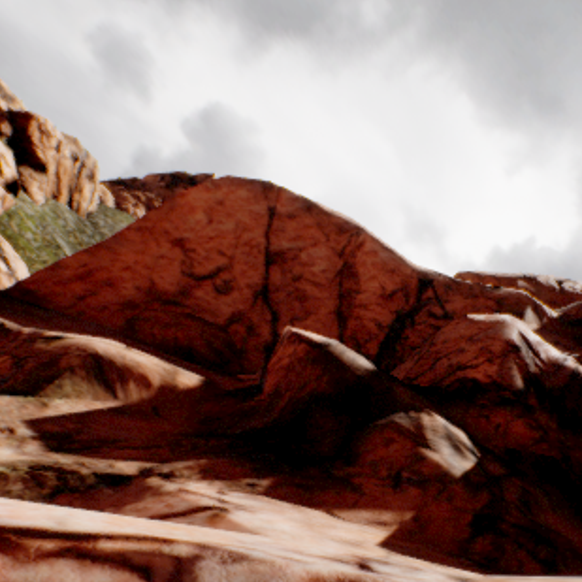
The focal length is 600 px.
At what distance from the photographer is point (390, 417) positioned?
41.6ft

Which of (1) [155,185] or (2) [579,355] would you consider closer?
(2) [579,355]

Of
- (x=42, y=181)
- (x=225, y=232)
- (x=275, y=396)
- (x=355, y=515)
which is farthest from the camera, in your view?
(x=42, y=181)

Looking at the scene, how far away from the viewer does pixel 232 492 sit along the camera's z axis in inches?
388

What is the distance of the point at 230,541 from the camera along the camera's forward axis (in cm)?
539

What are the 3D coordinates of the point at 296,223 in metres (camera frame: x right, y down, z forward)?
(0.49, -2.84, 28.74)

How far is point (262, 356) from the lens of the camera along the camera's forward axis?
24.6 m

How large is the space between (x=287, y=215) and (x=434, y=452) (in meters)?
19.2

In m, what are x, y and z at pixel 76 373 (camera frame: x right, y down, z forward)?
(-4.50, 1.93, 13.97)

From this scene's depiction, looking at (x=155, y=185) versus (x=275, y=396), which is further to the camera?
(x=155, y=185)

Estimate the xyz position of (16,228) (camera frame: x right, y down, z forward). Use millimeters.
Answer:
(-18681, -3692, 48120)

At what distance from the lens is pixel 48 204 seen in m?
56.5

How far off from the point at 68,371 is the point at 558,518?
10764 millimetres

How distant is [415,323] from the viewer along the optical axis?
22802 mm

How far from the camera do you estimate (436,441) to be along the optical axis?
38.3 feet

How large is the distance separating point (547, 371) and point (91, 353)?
1203cm

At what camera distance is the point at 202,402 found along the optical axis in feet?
52.4

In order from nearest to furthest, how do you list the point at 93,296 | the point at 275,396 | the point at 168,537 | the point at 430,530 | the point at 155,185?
the point at 168,537 → the point at 430,530 → the point at 275,396 → the point at 93,296 → the point at 155,185

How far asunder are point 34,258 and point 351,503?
4144cm

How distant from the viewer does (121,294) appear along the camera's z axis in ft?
86.4

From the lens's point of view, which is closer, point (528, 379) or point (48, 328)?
point (528, 379)

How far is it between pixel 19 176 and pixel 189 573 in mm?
56121

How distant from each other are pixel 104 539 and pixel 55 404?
9.39 metres
